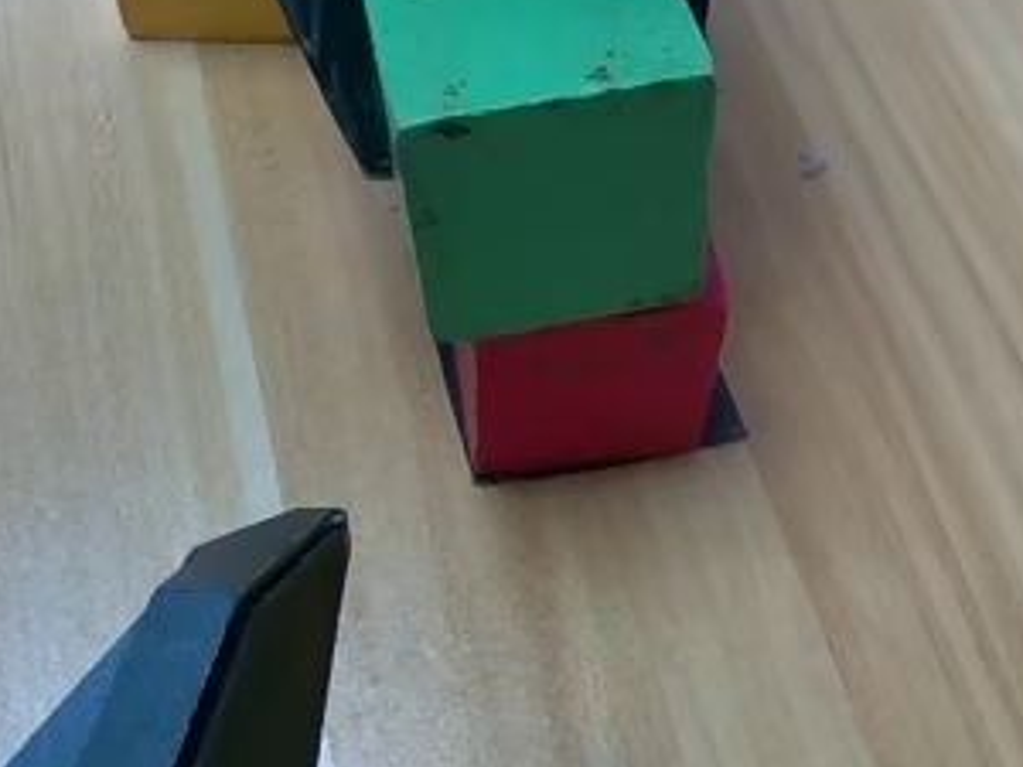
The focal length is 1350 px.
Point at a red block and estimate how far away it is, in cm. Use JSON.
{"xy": [591, 393], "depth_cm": 21.3}
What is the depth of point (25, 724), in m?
0.199
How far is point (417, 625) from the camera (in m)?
0.214
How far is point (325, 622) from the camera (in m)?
0.122
